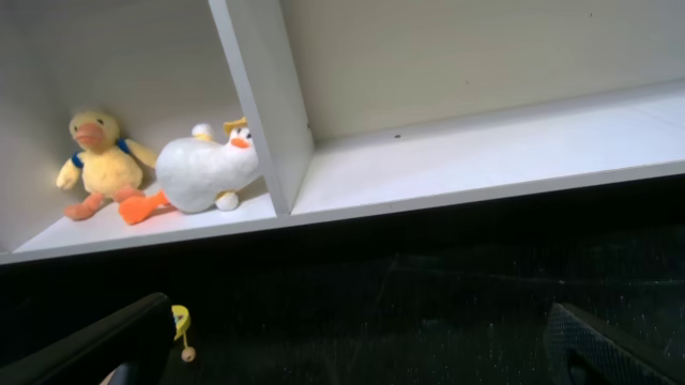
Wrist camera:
If a vertical line through the gripper splits the frame and I delete the piece lacking the yellow duck plush at <112, 172>, is it the left or right piece that gets deleted? Answer in JSON.
=> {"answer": "right"}
Camera's-eye view: which sideways move, right or left, would risk hitting the yellow duck plush at <112, 172>? Answer in JSON.
=> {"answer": "left"}
